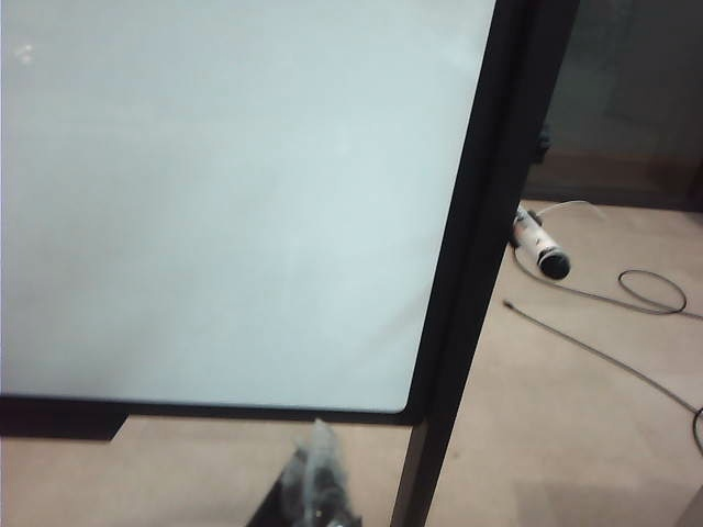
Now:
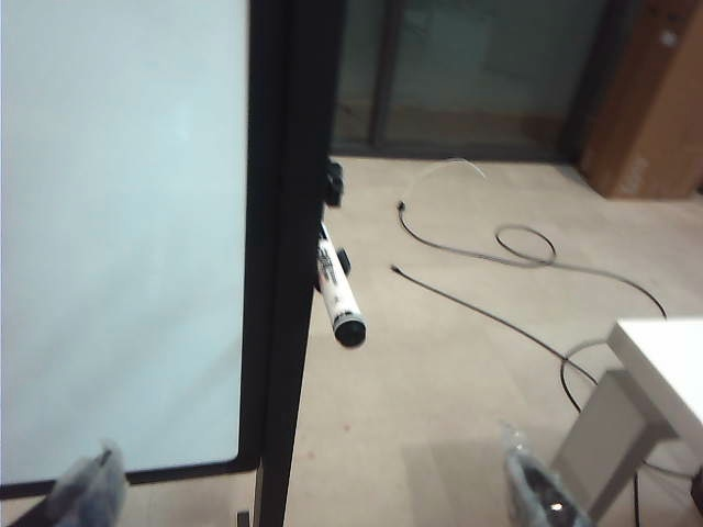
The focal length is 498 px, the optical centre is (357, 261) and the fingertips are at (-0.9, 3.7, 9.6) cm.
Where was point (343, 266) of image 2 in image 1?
[536, 221]
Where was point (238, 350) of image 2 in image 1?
[425, 297]
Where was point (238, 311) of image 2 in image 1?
[432, 259]
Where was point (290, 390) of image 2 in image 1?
[466, 341]
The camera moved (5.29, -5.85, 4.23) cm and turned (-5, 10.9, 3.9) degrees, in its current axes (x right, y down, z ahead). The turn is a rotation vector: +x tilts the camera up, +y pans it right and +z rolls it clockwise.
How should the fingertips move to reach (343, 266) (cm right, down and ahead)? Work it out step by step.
In image 1: (536, 221)
Lens distortion: small
Corrected for the turn = (536, 221) rotated by (5, -10.9, -3.9) degrees = (432, 171)
Shift in y = 171 - 266 = -95 px
Pixels from centre = 171 - 261 = -90 px
Depth = (focal length · move down - pixels from centre · move ahead) / shift = (498 · (-5.85) - (-90) · 4.23) / (-95) = (-2913.3 - (-380.7)) / (-95) = -2532.6 / (-95) = 26.7 cm
Right of the camera = (x - centre x) · depth / focal length = (343 - 357) · 26.7 / 498 = -0.8 cm
Down from the camera = (y - centre y) · depth / focal length = (266 - 261) · 26.7 / 498 = 0.3 cm
From the fingertips = (right, down, depth) - fingertips = (-0.8, 0.3, 26.7) - (-0.9, 3.7, 9.6) = (0.1, -3.4, 17.1) cm
Between the fingers? no
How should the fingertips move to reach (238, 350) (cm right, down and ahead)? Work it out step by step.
In image 1: (425, 297)
Lens distortion: small
Corrected for the turn = (425, 297) rotated by (5, -10.9, -3.9) degrees = (331, 252)
Shift in y = 252 - 350 = -98 px
Pixels from centre = 252 - 261 = -9 px
Depth = (focal length · move down - pixels from centre · move ahead) / shift = (498 · (-5.85) - (-9) · 4.23) / (-98) = (-2913.3 - (-38.07)) / (-98) = -2875.23 / (-98) = 29.3 cm
Right of the camera = (x - centre x) · depth / focal length = (238 - 357) · 29.3 / 498 = -7.0 cm
Down from the camera = (y - centre y) · depth / focal length = (350 - 261) · 29.3 / 498 = 5.2 cm
From the fingertips = (right, down, depth) - fingertips = (-7.0, 5.2, 29.3) - (-0.9, 3.7, 9.6) = (-6.1, 1.5, 19.7) cm
Between the fingers? no
